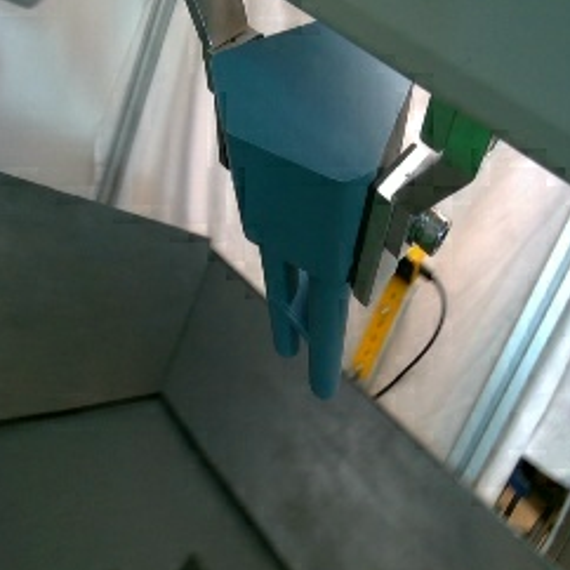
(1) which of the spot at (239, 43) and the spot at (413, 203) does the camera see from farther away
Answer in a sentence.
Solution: The spot at (239, 43) is deeper.
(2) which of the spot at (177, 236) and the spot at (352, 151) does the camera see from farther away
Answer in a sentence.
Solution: The spot at (177, 236) is deeper.
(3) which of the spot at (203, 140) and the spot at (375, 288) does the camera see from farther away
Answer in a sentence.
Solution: The spot at (203, 140) is deeper.
